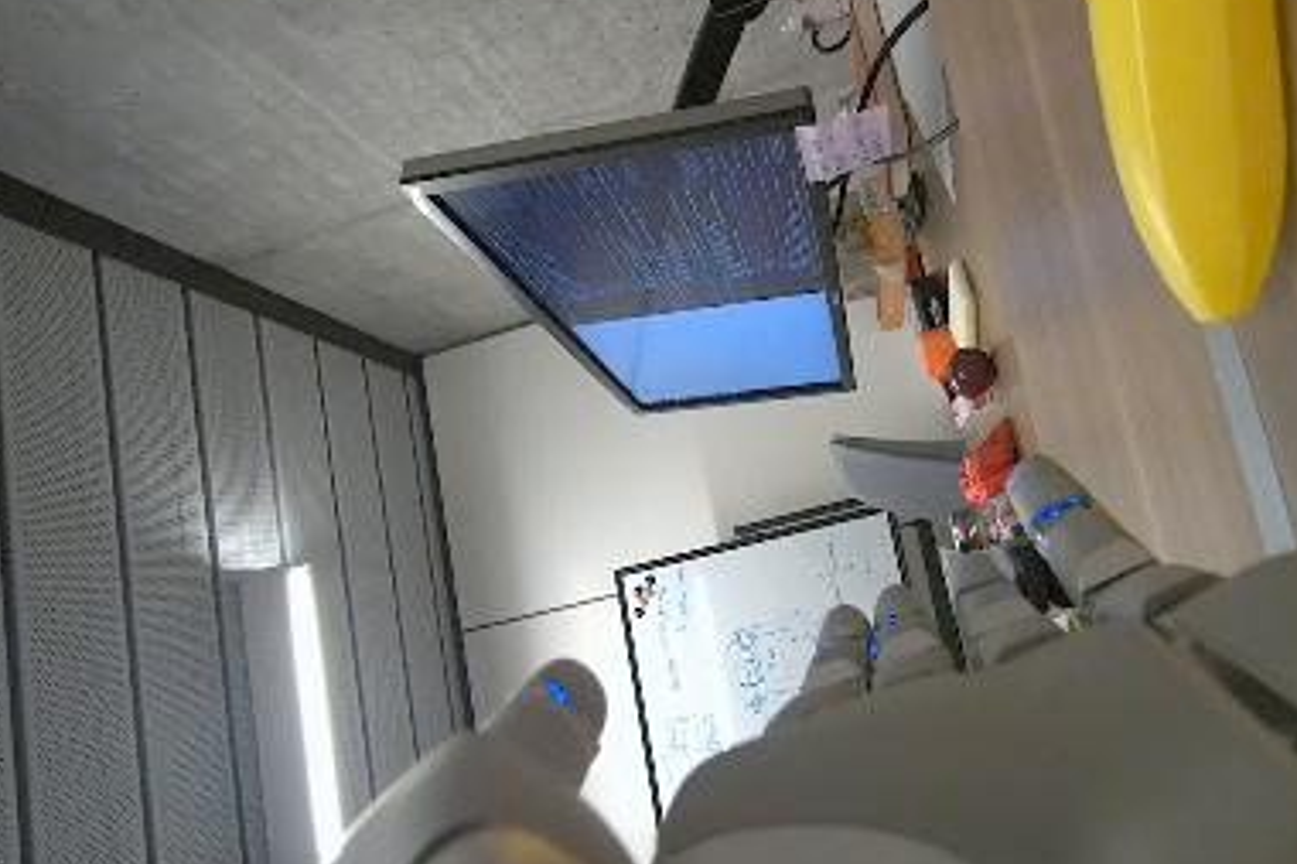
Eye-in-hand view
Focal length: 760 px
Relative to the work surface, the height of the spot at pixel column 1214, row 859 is 88 mm.
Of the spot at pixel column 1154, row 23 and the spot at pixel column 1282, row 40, the spot at pixel column 1282, row 40 is lower.
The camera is 108 mm above the work surface.
